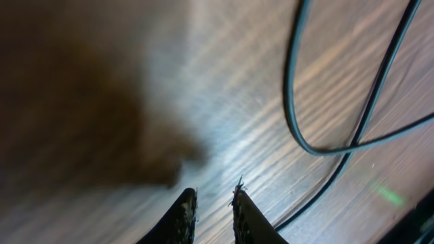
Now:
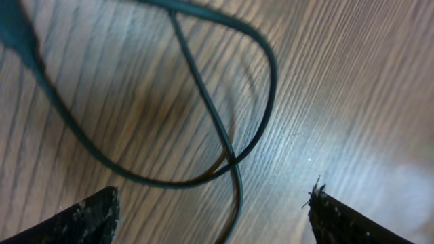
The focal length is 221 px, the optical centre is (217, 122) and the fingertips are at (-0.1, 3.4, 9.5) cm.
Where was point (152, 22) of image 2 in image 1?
out of view
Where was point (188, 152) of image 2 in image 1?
[334, 118]
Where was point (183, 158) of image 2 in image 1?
[328, 121]
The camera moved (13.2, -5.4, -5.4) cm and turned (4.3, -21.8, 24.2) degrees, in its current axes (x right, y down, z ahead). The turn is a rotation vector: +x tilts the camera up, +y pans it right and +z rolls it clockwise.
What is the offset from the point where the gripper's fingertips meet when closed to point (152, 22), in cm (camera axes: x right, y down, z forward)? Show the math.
In image 1: out of view, so can't triangulate
Depth ≈ 13.1 cm
Right of the camera = (x - centre x) × depth / focal length = (152 - 217) × 13.1 / 221 = -3.9 cm
Down from the camera = (y - centre y) × depth / focal length = (22 - 122) × 13.1 / 221 = -5.9 cm
Offset = (right, down, depth) - fingertips = (-3.9, -5.9, 13.1) - (-0.1, 3.4, 9.5) = (-3.8, -9.3, 3.6) cm
Would closing now pinch that exact spot? no
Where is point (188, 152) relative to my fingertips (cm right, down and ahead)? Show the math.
In image 1: (334, 118)
Lens distortion: small
Without the rotation = (334, 118) rotated by (-4.3, 21.8, -24.2) degrees = (458, 50)
Disparity in x = 458 - 188 = 270 px
Pixels from centre = 458 - 217 = 241 px
Depth = (focal length × move right - pixels from centre × move ahead) / disparity = (221 × 13.2 - 241 × (-5.4)) / 270 = (2917.2 - (-1301.4)) / 270 = 4218.6 / 270 = 15.6 cm
Right of the camera = (x - centre x) × depth / focal length = (188 - 217) × 15.6 / 221 = -2.0 cm
Down from the camera = (y - centre y) × depth / focal length = (152 - 122) × 15.6 / 221 = 2.1 cm
Offset = (right, down, depth) - fingertips = (-2.0, 2.1, 15.6) - (-0.1, 3.4, 9.5) = (-1.9, -1.3, 6.1) cm
Would closing now pinch that exact spot? no
